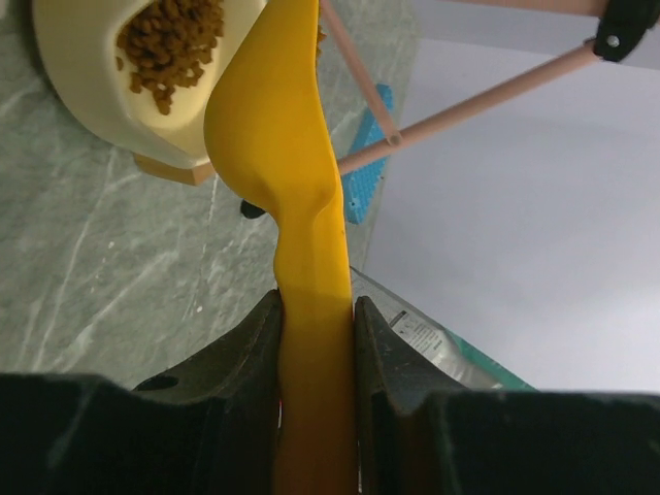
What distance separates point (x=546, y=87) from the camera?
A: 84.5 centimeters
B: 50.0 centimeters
A
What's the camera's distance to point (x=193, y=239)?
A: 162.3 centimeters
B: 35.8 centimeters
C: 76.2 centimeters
B
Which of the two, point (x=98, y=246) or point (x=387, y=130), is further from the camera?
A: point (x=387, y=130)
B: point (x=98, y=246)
A
